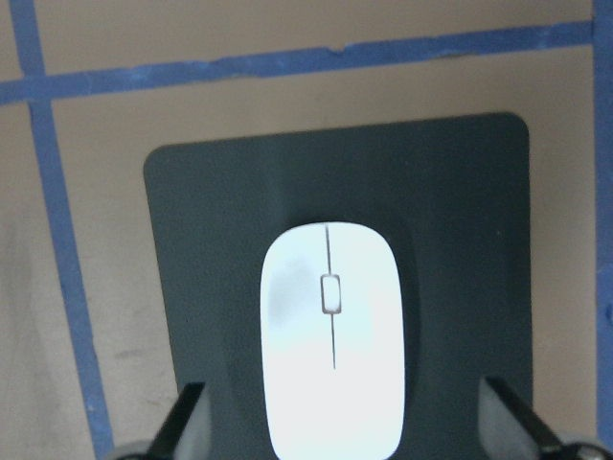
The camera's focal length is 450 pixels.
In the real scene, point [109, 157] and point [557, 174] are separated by 19 centimetres, point to point.
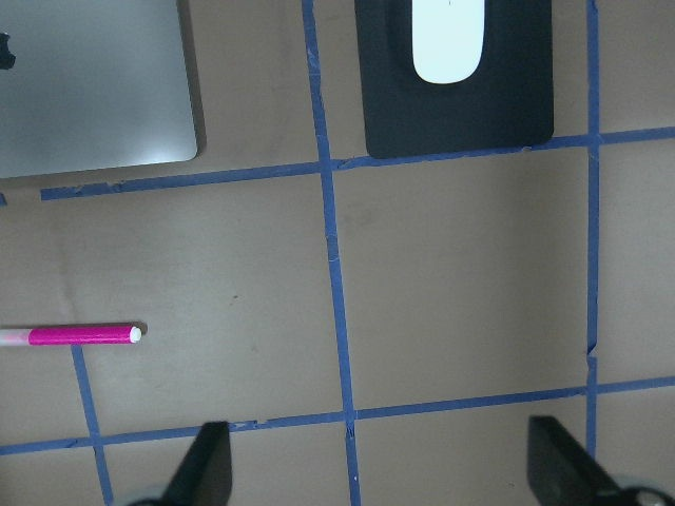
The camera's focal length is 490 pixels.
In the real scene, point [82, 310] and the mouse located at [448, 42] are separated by 40 centimetres, point to point.
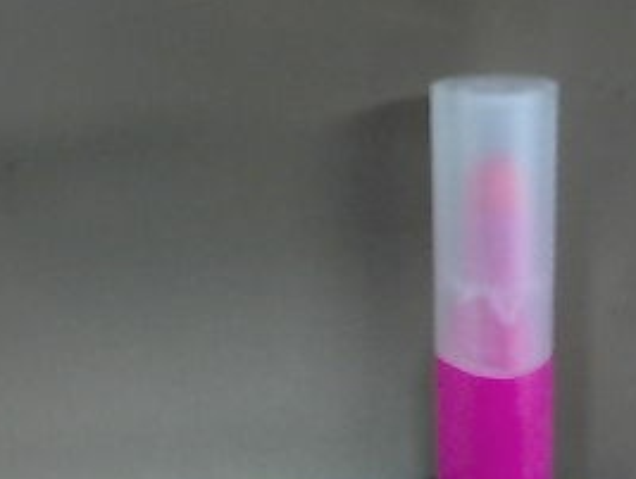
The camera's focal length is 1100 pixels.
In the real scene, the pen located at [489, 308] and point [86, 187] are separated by 6 centimetres, point to point.
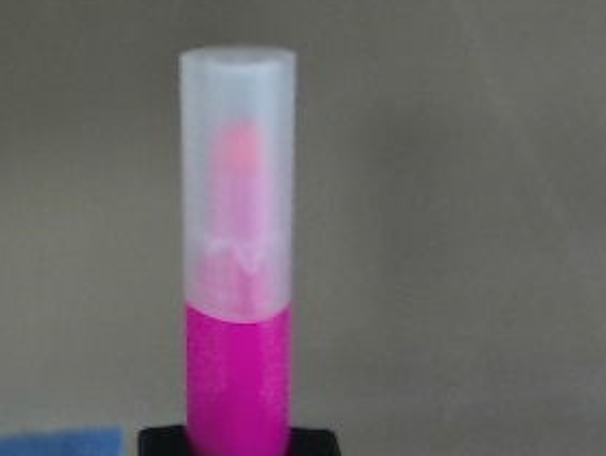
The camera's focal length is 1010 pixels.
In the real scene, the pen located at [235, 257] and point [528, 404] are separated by 13 centimetres, point to point.
